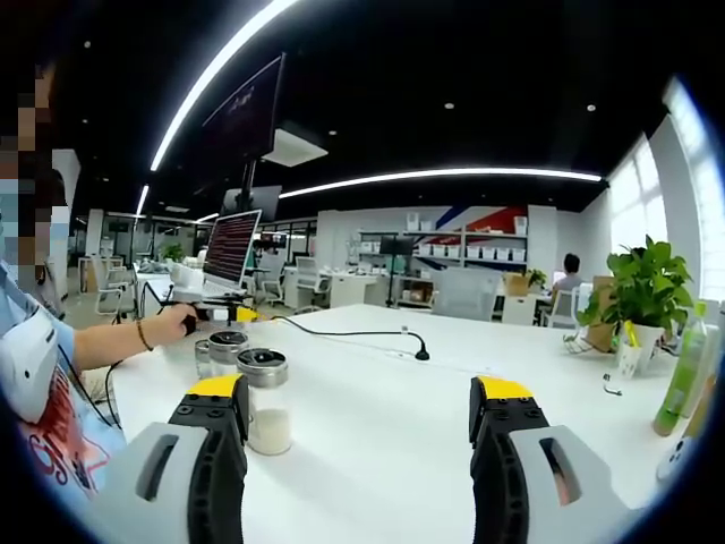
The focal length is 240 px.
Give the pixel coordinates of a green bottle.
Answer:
(684, 368)

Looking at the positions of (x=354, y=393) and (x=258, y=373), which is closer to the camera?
(x=258, y=373)

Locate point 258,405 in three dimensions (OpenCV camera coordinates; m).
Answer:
(-0.100, 0.133, 0.195)

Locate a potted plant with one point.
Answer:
(642, 289)

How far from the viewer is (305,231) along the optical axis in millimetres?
5762

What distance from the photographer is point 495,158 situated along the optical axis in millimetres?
3084

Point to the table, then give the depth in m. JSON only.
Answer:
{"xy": [374, 465], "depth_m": 0.204}

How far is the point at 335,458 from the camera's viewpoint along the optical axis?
8.38 inches

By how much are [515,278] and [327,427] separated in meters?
2.71

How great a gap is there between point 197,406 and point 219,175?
2.663 ft

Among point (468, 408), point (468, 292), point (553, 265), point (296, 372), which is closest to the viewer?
point (468, 408)

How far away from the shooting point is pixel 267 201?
1.90 metres

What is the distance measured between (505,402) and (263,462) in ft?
0.83

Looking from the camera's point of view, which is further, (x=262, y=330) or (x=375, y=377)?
(x=262, y=330)

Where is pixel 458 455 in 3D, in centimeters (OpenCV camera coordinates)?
(12.1, 22.7, 21.1)

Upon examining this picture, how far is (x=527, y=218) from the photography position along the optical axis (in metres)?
4.08

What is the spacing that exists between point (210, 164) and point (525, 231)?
17.233 feet

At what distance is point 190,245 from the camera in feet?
14.27

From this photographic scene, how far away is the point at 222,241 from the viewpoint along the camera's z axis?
74.9cm

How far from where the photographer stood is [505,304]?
2.35 metres
